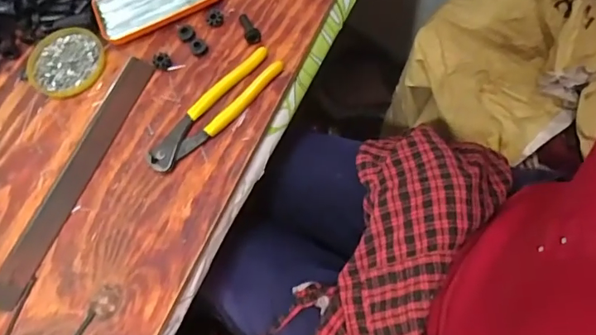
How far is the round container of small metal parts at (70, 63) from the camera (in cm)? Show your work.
Edges: (27, 63), (105, 63)
Real size across the line of sight ≈ 8.8 cm
Apparent size = 105 - 27 = 78 px
Focal length ≈ 470 px
Distance from the camera = focal length · real size / apparent size = 470 · 8.8 / 78 = 53.0 cm
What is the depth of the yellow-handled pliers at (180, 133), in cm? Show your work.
Edges: (259, 46), (153, 169)
Real size across the line of sight ≈ 16.8 cm
Apparent size = √((259 - 153)² + (169 - 46)²) = 162 px
Distance from the camera = focal length · real size / apparent size = 470 · 16.8 / 162 = 48.7 cm
